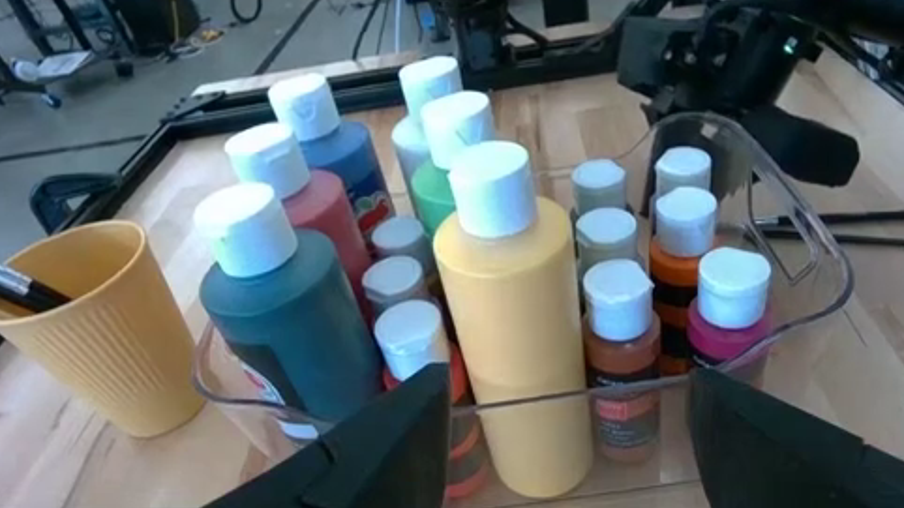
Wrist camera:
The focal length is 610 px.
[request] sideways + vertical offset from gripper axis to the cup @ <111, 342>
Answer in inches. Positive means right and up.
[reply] -8, -3
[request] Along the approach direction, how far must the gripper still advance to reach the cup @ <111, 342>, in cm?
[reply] 18
